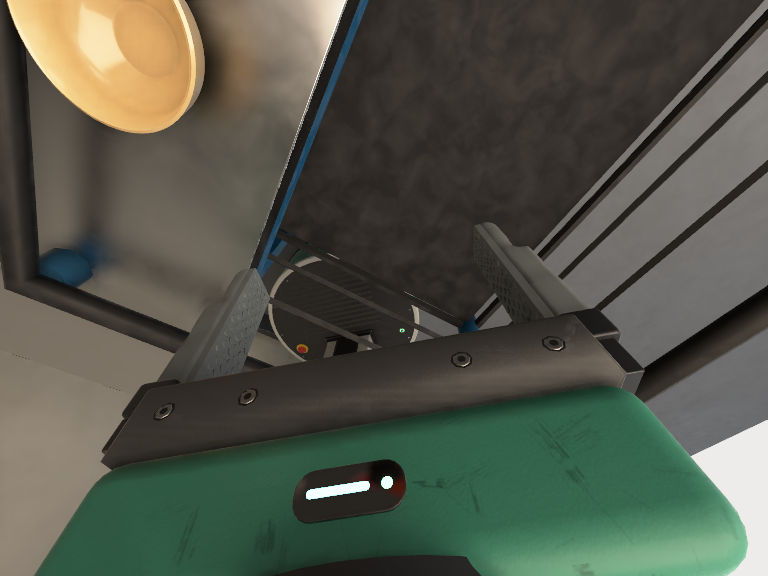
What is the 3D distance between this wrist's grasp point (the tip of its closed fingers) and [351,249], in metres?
0.443

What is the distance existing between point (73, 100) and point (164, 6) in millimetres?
87

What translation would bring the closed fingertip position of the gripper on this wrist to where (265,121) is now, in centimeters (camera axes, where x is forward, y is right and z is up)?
(9.0, -8.6, 12.1)

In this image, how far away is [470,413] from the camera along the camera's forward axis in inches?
2.38

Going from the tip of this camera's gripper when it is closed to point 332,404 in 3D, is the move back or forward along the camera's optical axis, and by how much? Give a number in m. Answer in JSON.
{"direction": "back", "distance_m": 0.096}

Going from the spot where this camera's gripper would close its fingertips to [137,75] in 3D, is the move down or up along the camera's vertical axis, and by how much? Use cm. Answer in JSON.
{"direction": "up", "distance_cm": 14.5}

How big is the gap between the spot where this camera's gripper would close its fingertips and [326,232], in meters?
0.440

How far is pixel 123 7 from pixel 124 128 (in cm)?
8.0

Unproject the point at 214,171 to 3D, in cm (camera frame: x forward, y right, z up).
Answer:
(27.7, -14.9, 10.2)

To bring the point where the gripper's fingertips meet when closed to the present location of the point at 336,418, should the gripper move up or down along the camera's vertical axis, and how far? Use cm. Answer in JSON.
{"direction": "down", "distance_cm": 4.0}

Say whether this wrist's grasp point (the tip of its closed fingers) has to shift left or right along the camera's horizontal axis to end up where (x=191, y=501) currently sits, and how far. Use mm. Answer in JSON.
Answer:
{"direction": "left", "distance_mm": 25}

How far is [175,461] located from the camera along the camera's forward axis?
64mm

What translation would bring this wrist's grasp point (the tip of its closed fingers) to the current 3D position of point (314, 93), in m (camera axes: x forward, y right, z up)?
(0.081, -0.045, 0.138)

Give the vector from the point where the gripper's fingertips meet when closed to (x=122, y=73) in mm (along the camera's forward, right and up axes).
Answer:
(67, -183, 144)

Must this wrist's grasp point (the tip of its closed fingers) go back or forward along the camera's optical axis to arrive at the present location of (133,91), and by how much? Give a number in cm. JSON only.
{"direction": "forward", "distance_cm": 7.1}

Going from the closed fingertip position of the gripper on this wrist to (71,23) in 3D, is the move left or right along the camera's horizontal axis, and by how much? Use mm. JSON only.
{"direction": "left", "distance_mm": 200}

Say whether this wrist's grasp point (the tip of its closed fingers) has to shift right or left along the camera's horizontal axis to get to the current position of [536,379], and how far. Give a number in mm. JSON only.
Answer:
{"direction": "right", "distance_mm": 40}

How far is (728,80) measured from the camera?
0.959 meters

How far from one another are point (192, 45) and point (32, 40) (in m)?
0.103

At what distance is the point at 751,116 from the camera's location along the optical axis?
1006 millimetres
